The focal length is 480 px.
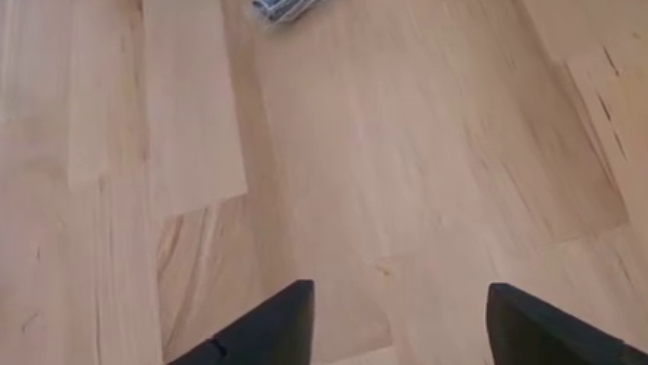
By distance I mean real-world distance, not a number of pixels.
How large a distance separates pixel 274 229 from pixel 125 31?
0.156m

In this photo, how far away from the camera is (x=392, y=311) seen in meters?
0.172

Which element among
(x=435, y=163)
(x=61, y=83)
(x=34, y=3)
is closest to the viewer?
(x=435, y=163)

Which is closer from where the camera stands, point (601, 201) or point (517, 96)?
point (601, 201)

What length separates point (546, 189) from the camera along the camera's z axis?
0.173 m

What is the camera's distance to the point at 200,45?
0.257 m

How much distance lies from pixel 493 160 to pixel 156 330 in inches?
6.00

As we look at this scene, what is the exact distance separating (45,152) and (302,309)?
0.222 m

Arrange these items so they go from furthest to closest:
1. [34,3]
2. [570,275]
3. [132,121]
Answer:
[34,3]
[132,121]
[570,275]

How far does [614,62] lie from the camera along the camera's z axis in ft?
0.609

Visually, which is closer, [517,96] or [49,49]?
[517,96]

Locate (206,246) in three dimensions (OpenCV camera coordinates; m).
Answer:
(-0.049, 0.027, 0.207)

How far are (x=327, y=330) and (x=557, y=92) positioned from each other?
0.130m

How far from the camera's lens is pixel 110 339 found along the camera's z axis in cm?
20.3

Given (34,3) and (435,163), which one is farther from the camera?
(34,3)

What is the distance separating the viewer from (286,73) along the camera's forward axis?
23.3 cm

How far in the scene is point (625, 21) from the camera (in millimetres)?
192

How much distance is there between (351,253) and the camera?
0.186 meters

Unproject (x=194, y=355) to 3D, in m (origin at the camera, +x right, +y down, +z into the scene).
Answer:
(-0.019, 0.025, 0.070)

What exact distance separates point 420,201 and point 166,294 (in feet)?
0.369

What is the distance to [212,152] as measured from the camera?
0.744ft

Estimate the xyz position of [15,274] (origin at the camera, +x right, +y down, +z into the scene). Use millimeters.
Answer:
(-143, 43, 232)

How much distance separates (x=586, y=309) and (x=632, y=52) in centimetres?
10.6
